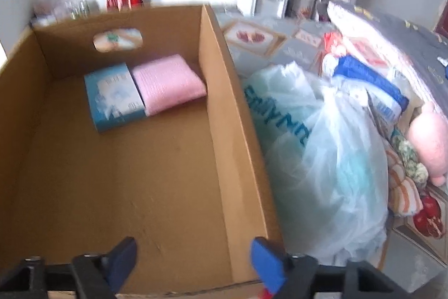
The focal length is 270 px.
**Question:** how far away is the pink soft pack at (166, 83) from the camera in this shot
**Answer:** 35 centimeters

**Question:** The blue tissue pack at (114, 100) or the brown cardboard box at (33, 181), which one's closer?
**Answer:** The brown cardboard box

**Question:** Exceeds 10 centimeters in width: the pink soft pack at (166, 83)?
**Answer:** No

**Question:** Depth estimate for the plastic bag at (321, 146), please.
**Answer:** 22 centimeters

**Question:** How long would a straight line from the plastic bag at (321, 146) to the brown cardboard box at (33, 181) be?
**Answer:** 33 centimeters

